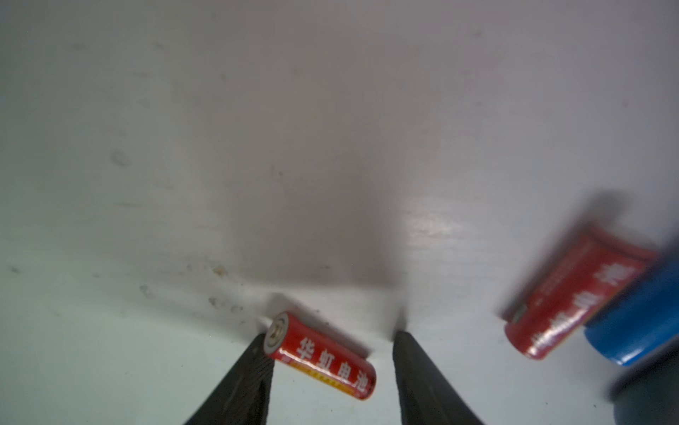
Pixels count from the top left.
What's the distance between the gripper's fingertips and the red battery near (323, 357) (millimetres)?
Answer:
12 mm.
